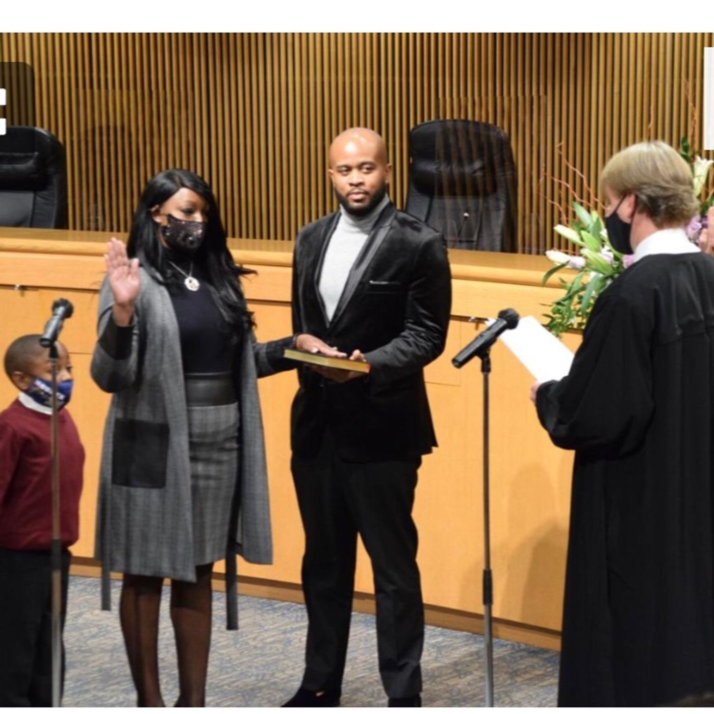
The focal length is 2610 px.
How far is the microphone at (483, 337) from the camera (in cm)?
628.1
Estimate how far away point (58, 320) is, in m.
6.168
